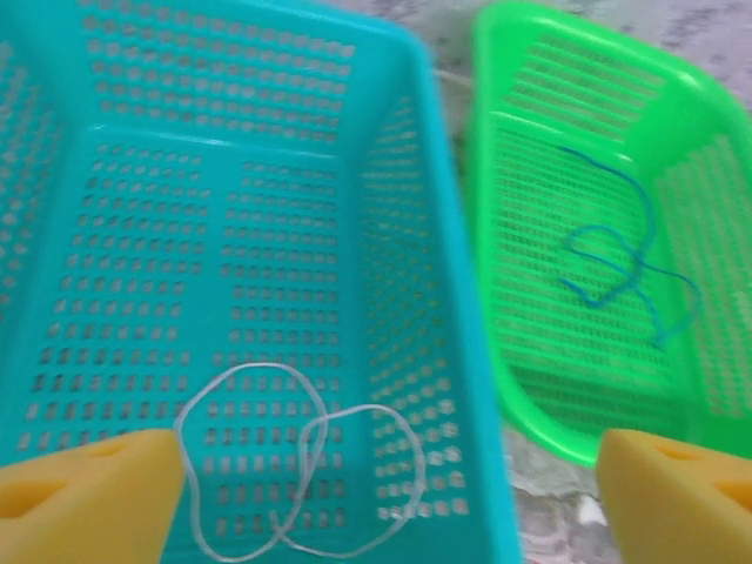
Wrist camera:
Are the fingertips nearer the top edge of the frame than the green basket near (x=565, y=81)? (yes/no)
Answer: No.
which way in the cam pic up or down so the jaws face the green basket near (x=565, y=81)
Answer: Shift up.
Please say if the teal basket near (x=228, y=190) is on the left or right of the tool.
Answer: The teal basket near (x=228, y=190)? left.
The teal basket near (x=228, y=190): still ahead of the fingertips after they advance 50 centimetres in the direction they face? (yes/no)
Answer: no
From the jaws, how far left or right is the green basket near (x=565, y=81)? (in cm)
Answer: For the green basket near (x=565, y=81): 16.7 centimetres to the right.
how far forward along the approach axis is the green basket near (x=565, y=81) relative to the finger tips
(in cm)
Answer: Looks like 40.4 centimetres.
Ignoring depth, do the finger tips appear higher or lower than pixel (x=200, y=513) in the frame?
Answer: The finger tips are higher in the frame.
